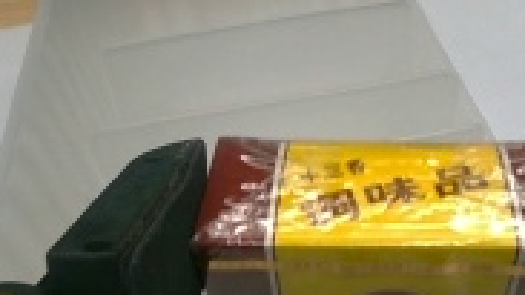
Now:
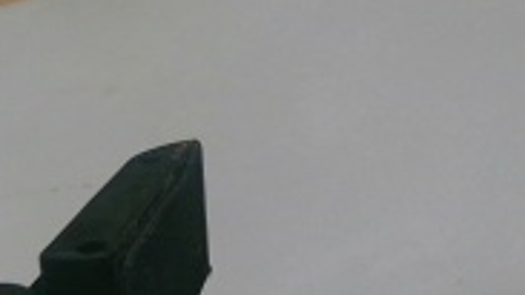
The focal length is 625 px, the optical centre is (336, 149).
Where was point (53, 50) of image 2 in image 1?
out of view
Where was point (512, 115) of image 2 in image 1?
out of view
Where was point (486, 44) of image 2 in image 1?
out of view
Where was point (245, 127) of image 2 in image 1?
out of view
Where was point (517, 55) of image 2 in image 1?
out of view
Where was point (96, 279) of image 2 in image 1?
on the gripper
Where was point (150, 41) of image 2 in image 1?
out of view
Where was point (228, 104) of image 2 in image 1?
out of view
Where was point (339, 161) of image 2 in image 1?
out of view
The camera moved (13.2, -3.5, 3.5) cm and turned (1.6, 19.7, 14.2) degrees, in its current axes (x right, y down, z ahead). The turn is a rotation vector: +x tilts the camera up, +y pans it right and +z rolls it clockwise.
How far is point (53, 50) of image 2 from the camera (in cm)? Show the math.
Same point in image 1: out of view, so can't triangulate
Depth ~ 35.3 cm
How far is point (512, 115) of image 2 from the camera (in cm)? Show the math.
Same point in image 1: out of view, so can't triangulate
Depth ~ 31.7 cm
